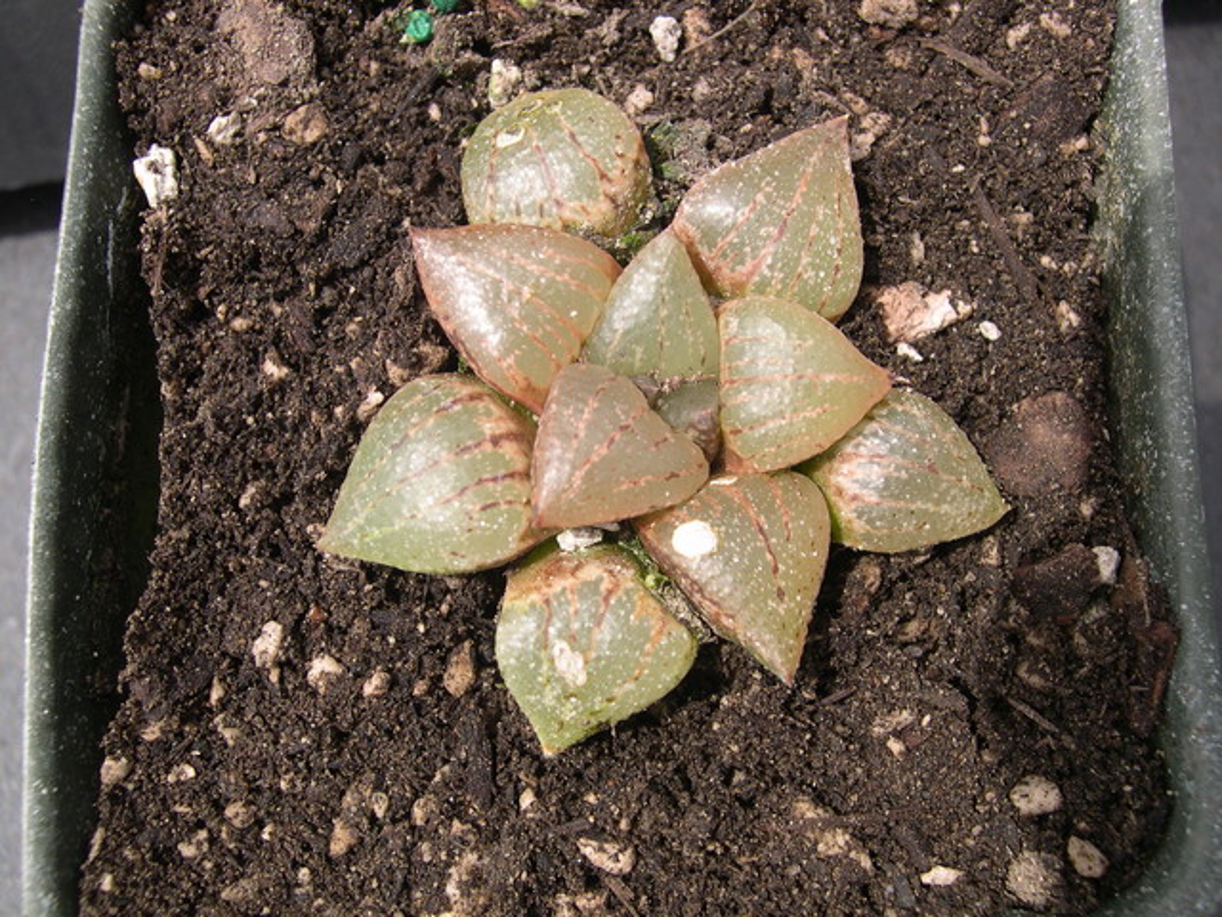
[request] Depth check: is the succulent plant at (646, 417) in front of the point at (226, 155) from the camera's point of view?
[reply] Yes
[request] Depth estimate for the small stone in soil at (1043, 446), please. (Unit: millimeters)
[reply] Around 134 mm
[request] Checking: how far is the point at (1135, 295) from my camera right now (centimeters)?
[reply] Around 13.4 cm
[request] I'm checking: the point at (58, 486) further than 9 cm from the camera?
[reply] Yes
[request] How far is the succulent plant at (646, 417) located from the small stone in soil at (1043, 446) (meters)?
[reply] Around 0.037 m
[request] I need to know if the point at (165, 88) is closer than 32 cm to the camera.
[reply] Yes
